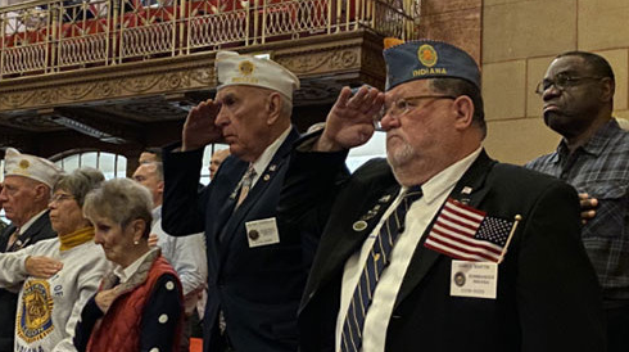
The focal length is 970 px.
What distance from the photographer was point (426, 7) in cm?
847

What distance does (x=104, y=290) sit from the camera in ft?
10.5

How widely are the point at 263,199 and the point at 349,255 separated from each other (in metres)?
0.65

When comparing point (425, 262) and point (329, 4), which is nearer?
point (425, 262)

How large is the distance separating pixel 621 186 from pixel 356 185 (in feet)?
2.56

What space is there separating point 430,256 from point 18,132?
12.9 meters

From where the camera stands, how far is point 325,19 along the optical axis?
9.83 meters

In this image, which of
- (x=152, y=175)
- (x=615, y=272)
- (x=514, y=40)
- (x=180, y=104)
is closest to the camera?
(x=615, y=272)

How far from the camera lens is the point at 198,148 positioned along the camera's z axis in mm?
2841

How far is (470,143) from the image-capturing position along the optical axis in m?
1.96

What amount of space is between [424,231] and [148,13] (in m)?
9.80

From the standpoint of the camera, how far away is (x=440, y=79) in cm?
196

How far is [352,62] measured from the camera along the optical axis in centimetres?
946

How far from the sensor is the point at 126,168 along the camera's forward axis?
515 inches

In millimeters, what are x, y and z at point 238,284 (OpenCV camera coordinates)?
(-203, 288, 2561)

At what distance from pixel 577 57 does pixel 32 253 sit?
214cm

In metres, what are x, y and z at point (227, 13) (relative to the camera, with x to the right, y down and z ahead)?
(-0.93, -1.75, 10.48)

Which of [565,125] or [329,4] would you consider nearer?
[565,125]

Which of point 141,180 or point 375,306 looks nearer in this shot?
point 375,306

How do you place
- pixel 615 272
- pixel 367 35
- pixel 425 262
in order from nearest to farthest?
pixel 425 262
pixel 615 272
pixel 367 35

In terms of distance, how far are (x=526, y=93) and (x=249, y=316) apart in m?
5.52

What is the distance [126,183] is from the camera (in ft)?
10.7

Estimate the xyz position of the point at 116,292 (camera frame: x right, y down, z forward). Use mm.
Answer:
(-643, 376, 3114)
